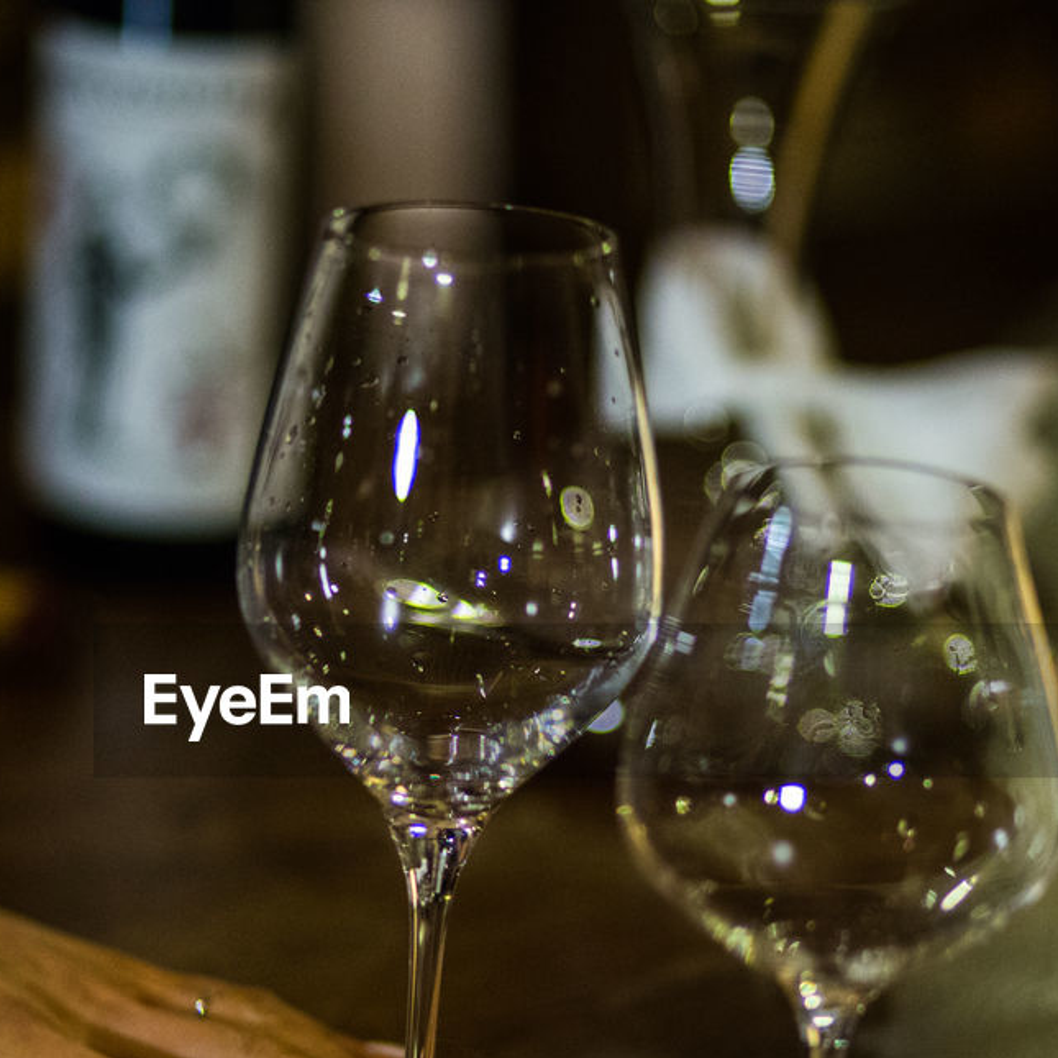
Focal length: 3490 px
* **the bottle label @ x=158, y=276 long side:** 14.7 cm
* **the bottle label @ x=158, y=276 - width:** 7.5 cm
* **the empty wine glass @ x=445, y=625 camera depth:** 68.0 cm
